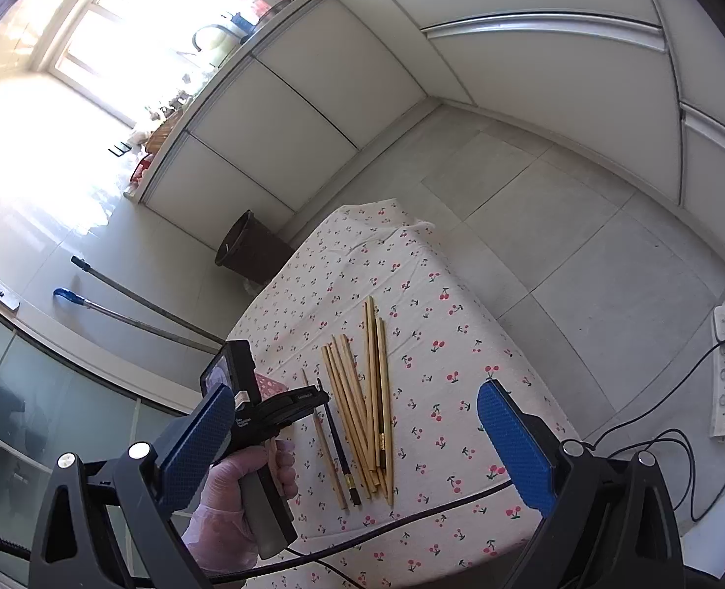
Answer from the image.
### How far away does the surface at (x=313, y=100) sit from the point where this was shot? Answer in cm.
about 102.9 cm

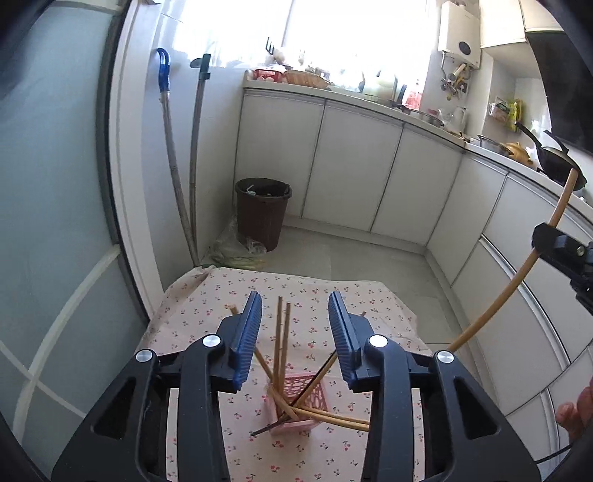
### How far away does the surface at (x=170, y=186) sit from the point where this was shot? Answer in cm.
about 57.1 cm

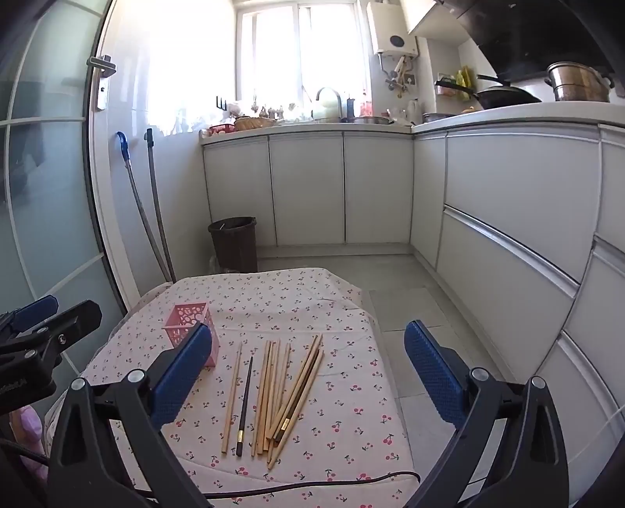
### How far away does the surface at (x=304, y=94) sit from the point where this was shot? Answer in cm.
about 161.5 cm

